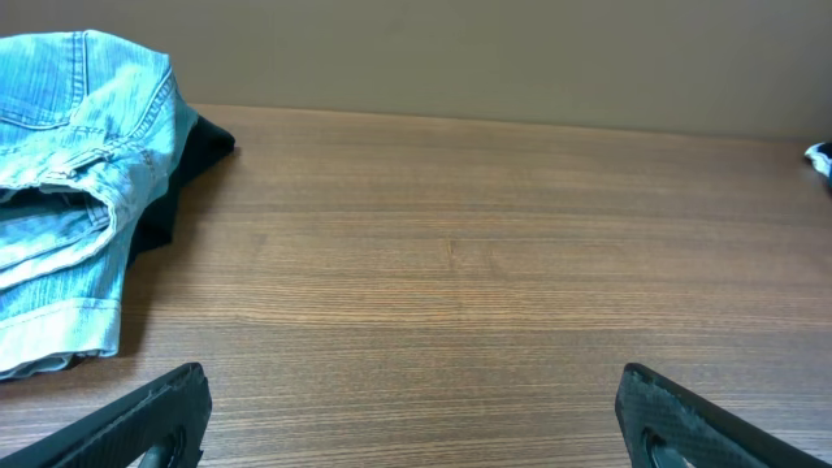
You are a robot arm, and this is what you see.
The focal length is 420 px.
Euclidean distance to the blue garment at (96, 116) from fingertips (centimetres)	37.2
